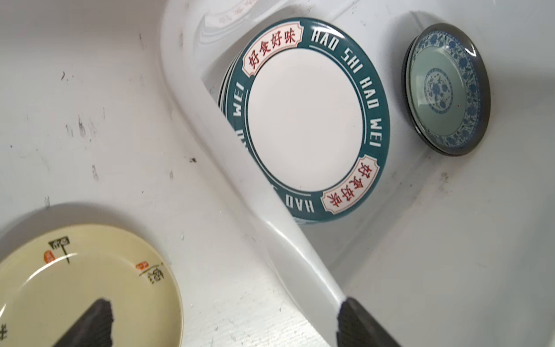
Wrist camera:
Q: What's the distance to the surface at (117, 135) from the camera position?
A: 23.2 centimetres.
Q: Give me the direct distance from the surface at (41, 5) to the surface at (94, 325).
A: Roughly 25.0 centimetres in a straight line.
Q: Is the surface at (41, 5) less than 8 centimetres out from the lens? (yes/no)
A: no
